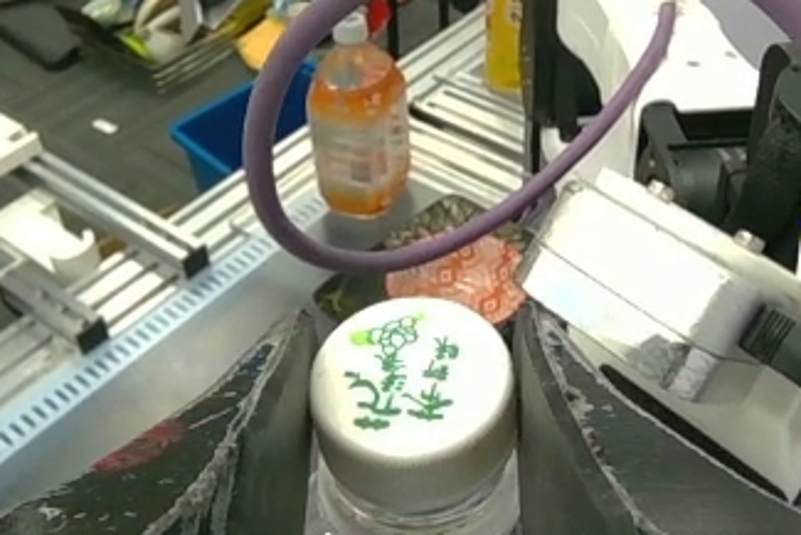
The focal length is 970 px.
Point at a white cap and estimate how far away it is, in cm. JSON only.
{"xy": [412, 378], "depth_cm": 13.2}
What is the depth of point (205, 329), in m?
0.865
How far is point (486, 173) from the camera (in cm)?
102.8
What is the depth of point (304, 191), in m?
1.010
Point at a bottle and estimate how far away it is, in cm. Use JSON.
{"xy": [358, 112], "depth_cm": 89.0}
